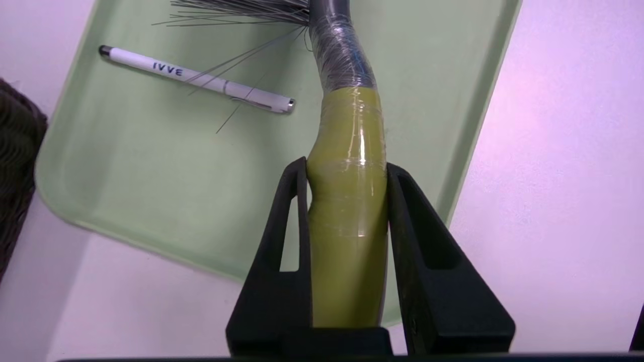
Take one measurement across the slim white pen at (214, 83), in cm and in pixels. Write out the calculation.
True size: about 13.9 cm
Edges: (98, 48), (292, 108)
Size in pixels = sqrt((292 - 98)^2 + (108 - 48)^2) = 203 px
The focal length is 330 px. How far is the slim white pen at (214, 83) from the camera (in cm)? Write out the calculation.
Depth = focal length * true size / size in pixels = 330 * 13.9 / 203 = 22.6 cm
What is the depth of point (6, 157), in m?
0.191
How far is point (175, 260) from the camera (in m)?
0.217
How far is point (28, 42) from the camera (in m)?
0.228
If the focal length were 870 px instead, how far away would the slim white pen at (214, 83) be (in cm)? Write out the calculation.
Depth = focal length * true size / size in pixels = 870 * 13.9 / 203 = 59.6 cm
